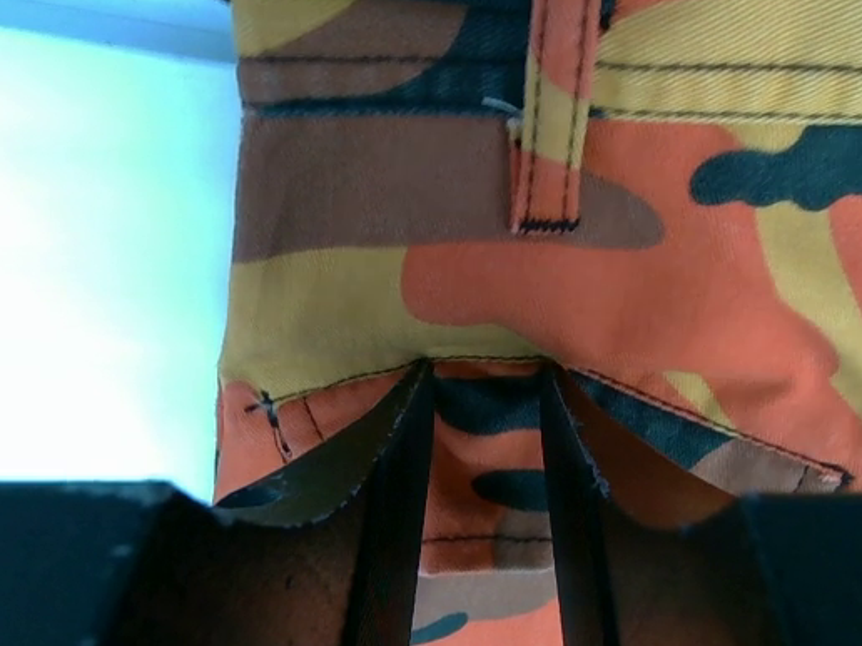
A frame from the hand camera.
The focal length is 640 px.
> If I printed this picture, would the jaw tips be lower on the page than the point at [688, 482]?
No.
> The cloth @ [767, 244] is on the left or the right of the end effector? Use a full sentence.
With respect to the fingers, the cloth is located on the right.
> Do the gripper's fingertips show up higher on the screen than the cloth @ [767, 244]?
No.
